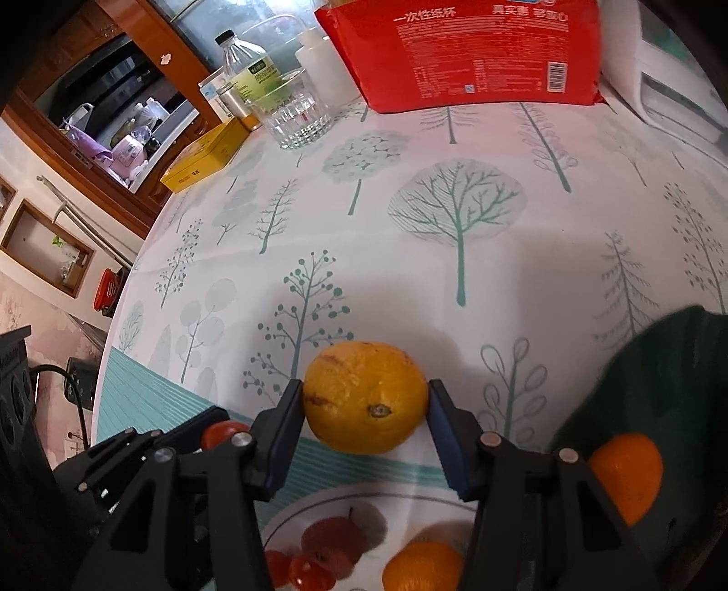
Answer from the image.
- Is the yellow fruit at (365, 393) over 20 millimeters wide?
[A] Yes [B] No
- [A]
- Up or down in the image: which way must the yellow fruit at (365, 393) move to reach the bottle at (335, 82)?
[A] up [B] down
- [A]
- Does moving the yellow fruit at (365, 393) to where the bottle at (335, 82) is mean moving it farther from the camera or closer to the camera?
[A] closer [B] farther
- [B]
